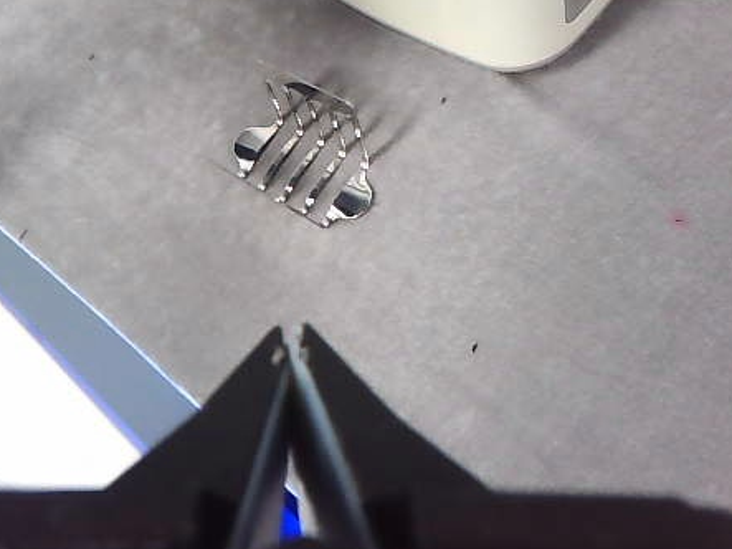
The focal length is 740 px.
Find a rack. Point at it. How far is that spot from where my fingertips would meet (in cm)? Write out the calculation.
Where the fingertips would meet: pixel (298, 379), depth: about 12.3 cm
Rack: pixel (309, 152), depth: about 51.0 cm
Forward = object depth - fingertip depth = 51.0 - 12.3 = 38.7 cm
Right of the fingertips: about 1.1 cm
Down from the fingertips: about -6.2 cm
Distance = sqrt(forward^2 + right^2 + down^2) = sqrt(38.7^2 + 1.1^2 + (-6.2)^2) = 39.2 cm
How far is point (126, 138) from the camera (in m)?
0.571
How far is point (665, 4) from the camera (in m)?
0.464
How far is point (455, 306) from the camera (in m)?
0.437
